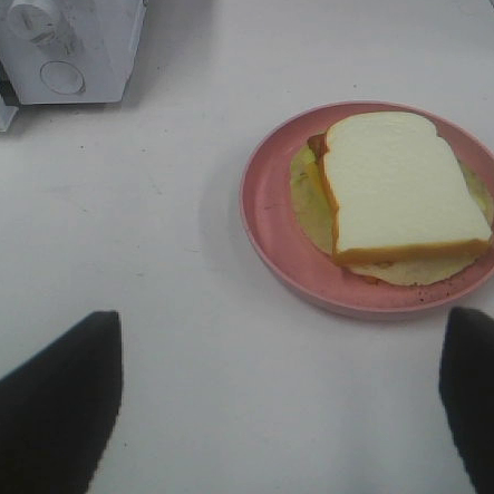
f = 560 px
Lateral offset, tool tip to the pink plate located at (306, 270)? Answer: right by 0.9 in
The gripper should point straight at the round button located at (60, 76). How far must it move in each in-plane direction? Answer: left by 7.3 in / up by 0.1 in
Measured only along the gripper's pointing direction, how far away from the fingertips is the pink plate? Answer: 10.4 in
